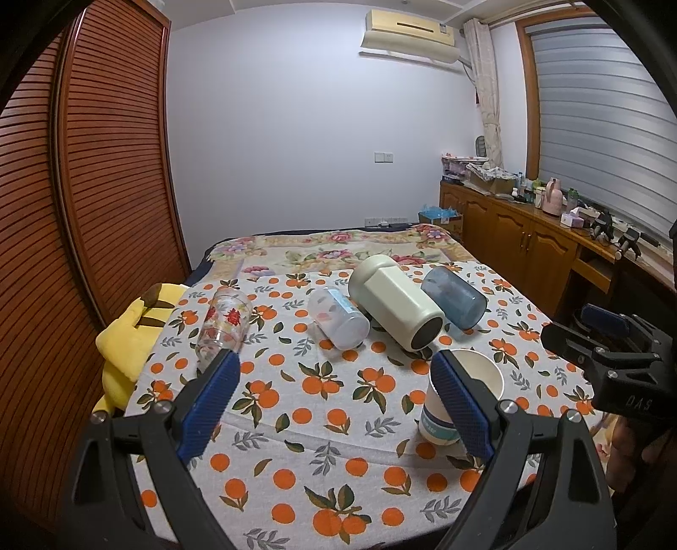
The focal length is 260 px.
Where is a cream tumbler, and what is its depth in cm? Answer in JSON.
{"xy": [393, 302], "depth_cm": 32.5}
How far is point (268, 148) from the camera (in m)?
1.894
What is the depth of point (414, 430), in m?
0.229
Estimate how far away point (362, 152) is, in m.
2.041
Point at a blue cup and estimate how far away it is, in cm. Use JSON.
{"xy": [455, 298], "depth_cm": 35.6}
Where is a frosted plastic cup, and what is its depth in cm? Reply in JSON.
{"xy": [339, 317], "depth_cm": 32.2}
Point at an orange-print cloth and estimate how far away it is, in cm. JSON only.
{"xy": [329, 423], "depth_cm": 24.1}
